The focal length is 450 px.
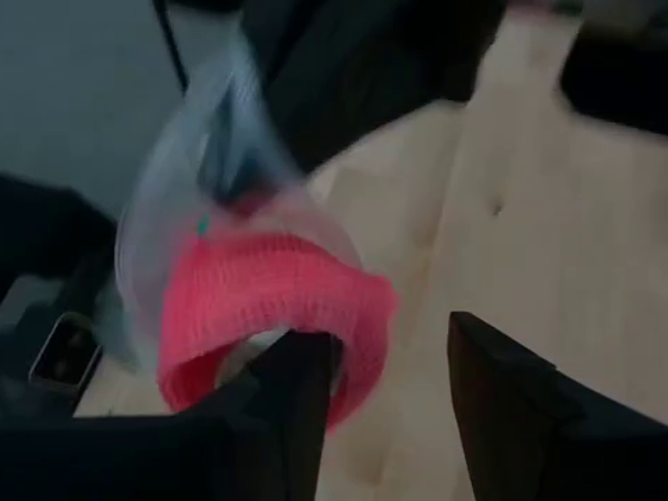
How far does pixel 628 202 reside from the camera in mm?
323

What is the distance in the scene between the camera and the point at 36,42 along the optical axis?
1696 mm

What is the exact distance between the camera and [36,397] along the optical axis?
0.28 m

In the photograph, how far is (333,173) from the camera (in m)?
0.36

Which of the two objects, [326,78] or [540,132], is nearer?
[326,78]

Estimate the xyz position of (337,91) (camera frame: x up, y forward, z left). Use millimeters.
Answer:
(36, 103, -1)

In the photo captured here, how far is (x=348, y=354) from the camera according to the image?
98mm

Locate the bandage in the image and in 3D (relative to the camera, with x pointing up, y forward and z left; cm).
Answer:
[274, 313], at (-1.3, 9.2, 1.2)

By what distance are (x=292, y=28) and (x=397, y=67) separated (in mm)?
29

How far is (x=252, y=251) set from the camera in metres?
0.10

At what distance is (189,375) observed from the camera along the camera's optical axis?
0.323 feet

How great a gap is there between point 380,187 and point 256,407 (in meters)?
0.30

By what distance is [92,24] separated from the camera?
170.7 cm

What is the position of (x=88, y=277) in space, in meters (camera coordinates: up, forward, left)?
(-0.018, 0.306, 0.166)

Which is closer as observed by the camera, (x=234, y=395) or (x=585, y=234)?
(x=234, y=395)

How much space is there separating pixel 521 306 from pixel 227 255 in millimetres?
249

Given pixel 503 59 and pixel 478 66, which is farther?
pixel 503 59

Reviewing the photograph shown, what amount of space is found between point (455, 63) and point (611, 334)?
0.24 m
